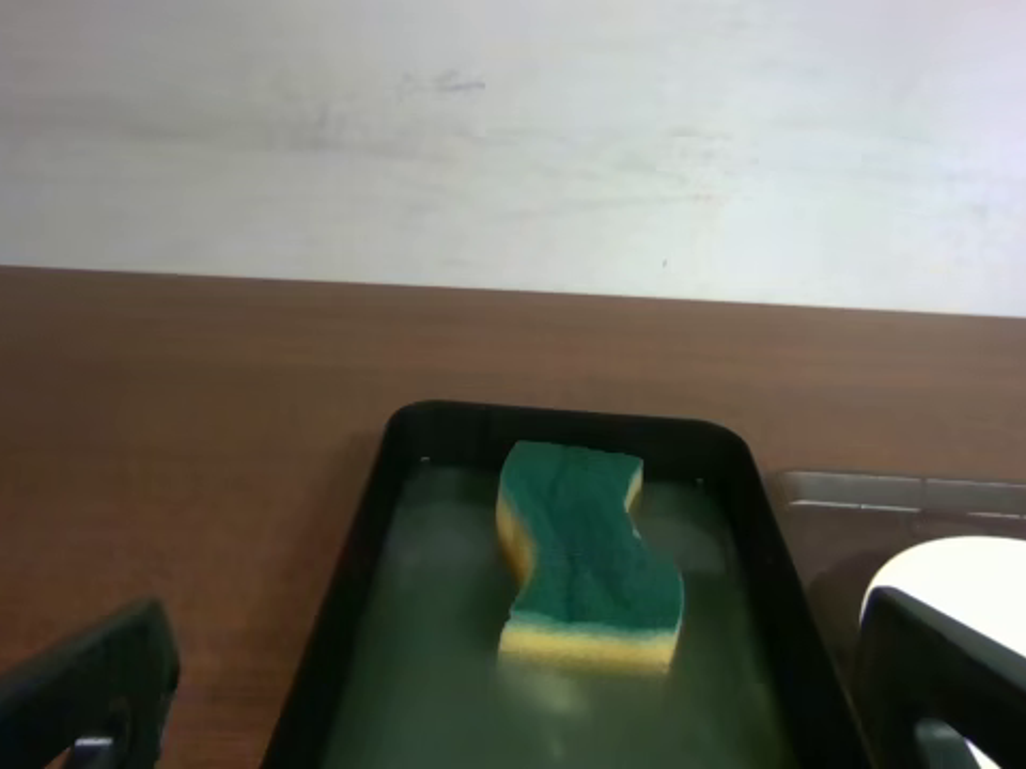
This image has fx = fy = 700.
1. Check whether the sponge measures more than 10cm from side to side.
No.
2. depth of the sponge
(in cm) Leave out the unit.
27.7
3. Give me the range from the camera to the tray @ (x=407, y=697). (in cm) Leave out the unit.
26.1
